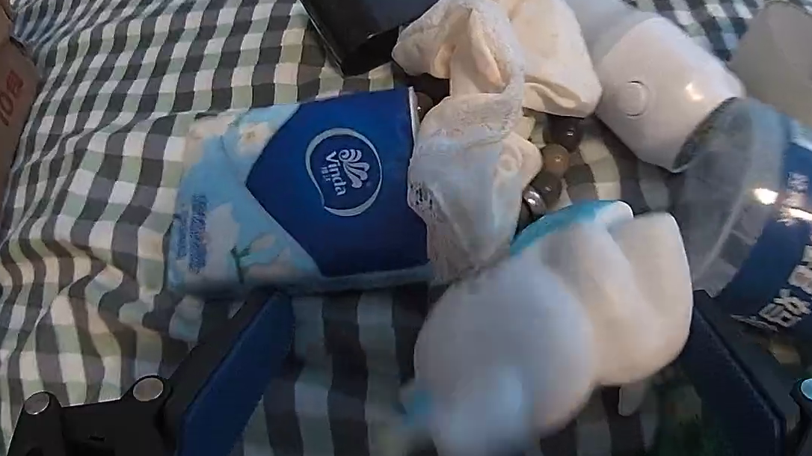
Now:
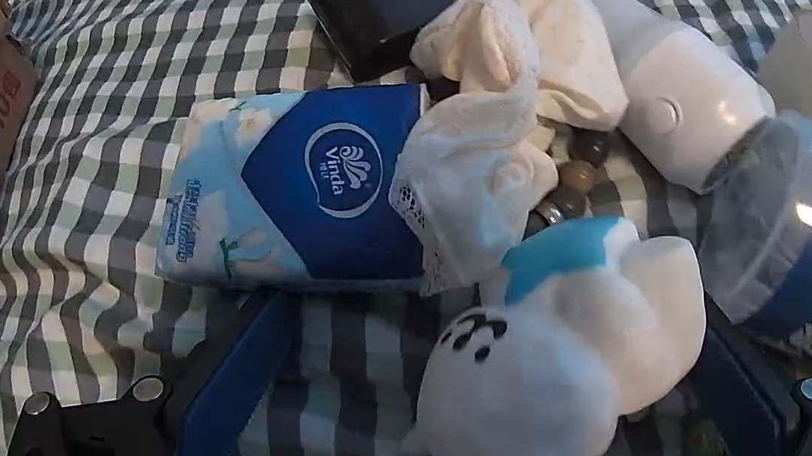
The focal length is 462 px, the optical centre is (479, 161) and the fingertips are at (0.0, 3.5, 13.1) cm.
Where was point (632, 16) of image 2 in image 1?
[604, 9]
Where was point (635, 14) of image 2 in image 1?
[608, 7]
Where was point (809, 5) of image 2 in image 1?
out of view
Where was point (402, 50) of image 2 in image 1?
[387, 47]
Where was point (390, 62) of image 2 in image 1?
[377, 57]
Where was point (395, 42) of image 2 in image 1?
[381, 37]
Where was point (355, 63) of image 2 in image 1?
[345, 59]
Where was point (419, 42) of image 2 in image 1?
[402, 41]
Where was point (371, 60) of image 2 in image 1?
[359, 55]
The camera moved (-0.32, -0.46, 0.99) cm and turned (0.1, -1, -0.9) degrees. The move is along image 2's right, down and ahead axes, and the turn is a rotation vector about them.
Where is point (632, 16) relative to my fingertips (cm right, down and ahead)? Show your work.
Same point in image 1: (604, 9)
Lens distortion: too large to triangulate
Estimated depth ≈ 14.0 cm
Right of the camera ≈ 5.0 cm
Down from the camera ≈ -4.7 cm
Offset = (right, down, depth) − fingertips = (5.0, -4.7, 14.0) − (0.0, 3.5, 13.1) = (5.0, -8.2, 0.9) cm
Between the fingers? no
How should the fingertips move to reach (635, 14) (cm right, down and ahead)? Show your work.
Same point in image 1: (608, 7)
Lens distortion: too large to triangulate
Estimated depth ≈ 14.1 cm
Right of the camera ≈ 5.2 cm
Down from the camera ≈ -4.9 cm
Offset = (right, down, depth) − fingertips = (5.2, -4.9, 14.1) − (0.0, 3.5, 13.1) = (5.2, -8.4, 1.0) cm
Between the fingers? no
